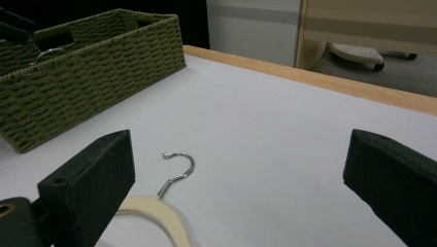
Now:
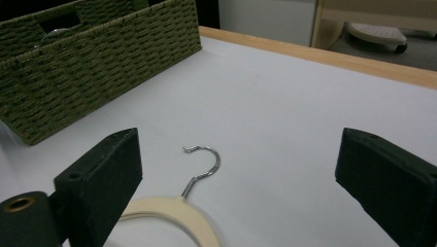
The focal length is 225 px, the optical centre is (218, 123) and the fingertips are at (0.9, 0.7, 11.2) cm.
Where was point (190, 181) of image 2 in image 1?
[166, 182]
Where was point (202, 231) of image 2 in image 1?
[175, 227]
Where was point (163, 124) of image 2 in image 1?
[145, 133]
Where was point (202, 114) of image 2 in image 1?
[181, 125]
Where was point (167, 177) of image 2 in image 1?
[146, 180]
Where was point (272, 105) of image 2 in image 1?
[245, 117]
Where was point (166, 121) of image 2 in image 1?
[148, 131]
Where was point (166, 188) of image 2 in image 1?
[145, 189]
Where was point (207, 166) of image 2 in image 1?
[182, 169]
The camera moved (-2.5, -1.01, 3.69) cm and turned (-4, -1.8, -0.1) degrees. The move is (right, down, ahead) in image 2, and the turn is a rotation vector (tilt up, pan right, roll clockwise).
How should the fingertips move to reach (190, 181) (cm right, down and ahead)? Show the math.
In image 1: (166, 182)
Lens distortion: small
With the camera's turn undone = (166, 182) rotated by (4, 1.8, 0.1) degrees = (174, 165)
Shift in x = 174 - 190 = -16 px
Pixels from centre = 174 - 218 = -44 px
Depth = (focal length * move right - pixels from centre * move ahead) / shift = (225 * (-2.5) - (-44) * 3.69) / (-16) = (-562.5 - (-162.36)) / (-16) = -400.14 / (-16) = 25.0 cm
Right of the camera = (x - centre x) * depth / focal length = (190 - 218) * 25.0 / 225 = -3.1 cm
Down from the camera = (y - centre y) * depth / focal length = (181 - 123) * 25.0 / 225 = 6.4 cm
Offset = (right, down, depth) - fingertips = (-3.1, 6.4, 25.0) - (0.9, 0.7, 11.2) = (-4.0, 5.7, 13.8) cm
Would the fingertips close on that exact spot? no
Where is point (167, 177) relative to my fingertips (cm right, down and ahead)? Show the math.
In image 1: (146, 180)
Lens distortion: small
With the camera's turn undone = (146, 180) rotated by (4, 1.8, 0.1) degrees = (155, 163)
Shift in y = 163 - 177 = -14 px
Pixels from centre = 163 - 123 = 40 px
Depth = (focal length * move down - pixels from centre * move ahead) / shift = (225 * (-1.01) - 40 * 3.69) / (-14) = (-227.25 - 147.6) / (-14) = -374.85 / (-14) = 26.8 cm
Right of the camera = (x - centre x) * depth / focal length = (167 - 218) * 26.8 / 225 = -6.1 cm
Down from the camera = (y - centre y) * depth / focal length = (177 - 123) * 26.8 / 225 = 6.4 cm
Offset = (right, down, depth) - fingertips = (-6.1, 6.4, 26.8) - (0.9, 0.7, 11.2) = (-7.0, 5.7, 15.6) cm
Would the fingertips close on that exact spot? no
